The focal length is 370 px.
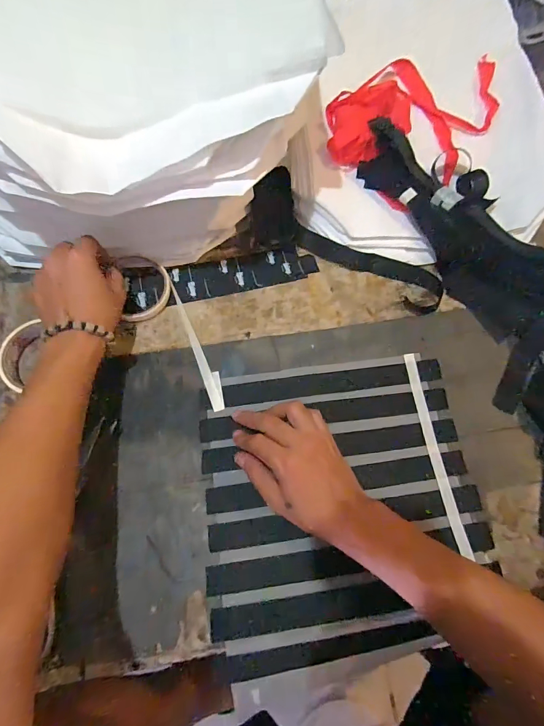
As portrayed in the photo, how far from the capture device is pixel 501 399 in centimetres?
42.4

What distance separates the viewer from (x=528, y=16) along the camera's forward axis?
0.796 m

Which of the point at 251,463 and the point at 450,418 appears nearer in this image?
the point at 251,463

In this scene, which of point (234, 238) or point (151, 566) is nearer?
point (151, 566)

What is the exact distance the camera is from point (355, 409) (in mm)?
426

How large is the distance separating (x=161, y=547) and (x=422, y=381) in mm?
336

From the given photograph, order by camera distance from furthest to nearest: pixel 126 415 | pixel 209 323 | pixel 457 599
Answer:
pixel 209 323 → pixel 126 415 → pixel 457 599

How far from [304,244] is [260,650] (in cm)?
44.7

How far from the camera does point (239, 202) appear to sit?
1.546ft

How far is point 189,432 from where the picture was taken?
40.1cm

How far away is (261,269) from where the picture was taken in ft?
1.567

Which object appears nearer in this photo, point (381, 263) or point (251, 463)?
point (251, 463)

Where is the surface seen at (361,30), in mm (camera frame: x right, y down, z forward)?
(136, -502, 556)

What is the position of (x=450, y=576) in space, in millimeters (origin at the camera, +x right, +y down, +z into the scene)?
(149, 178, 306)

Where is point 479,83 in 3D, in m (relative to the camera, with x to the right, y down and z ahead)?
(0.300, -0.404, 0.532)

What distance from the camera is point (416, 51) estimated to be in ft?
1.808

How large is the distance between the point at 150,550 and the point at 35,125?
0.405m

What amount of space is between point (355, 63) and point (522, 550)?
2.186ft

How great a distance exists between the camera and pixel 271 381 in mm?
428

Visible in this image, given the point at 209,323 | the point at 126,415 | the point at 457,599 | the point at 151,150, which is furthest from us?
the point at 209,323

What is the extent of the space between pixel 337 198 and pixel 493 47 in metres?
0.357

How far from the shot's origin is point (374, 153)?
0.479 metres

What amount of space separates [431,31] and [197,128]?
467mm
